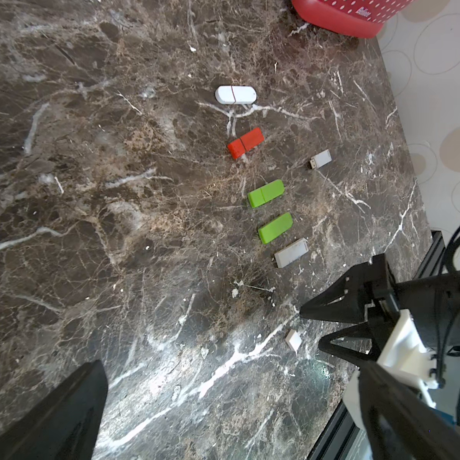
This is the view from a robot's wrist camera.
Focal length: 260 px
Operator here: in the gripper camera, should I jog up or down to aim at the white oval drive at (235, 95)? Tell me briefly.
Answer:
Direction: up.
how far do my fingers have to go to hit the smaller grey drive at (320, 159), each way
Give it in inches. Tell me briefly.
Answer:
Looks like 5.4 in right, 0.1 in up and 13.0 in forward.
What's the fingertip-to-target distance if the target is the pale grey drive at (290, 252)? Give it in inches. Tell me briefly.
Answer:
Close to 9.8 in.
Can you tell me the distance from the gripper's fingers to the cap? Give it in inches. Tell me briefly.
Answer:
Approximately 9.6 in.
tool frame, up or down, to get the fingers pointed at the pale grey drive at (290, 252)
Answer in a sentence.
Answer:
In the gripper's own frame, pointing straight at the pale grey drive at (290, 252) requires the gripper to move down.
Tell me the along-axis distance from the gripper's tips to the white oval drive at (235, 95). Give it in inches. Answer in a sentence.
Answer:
I'd say 10.8 in.
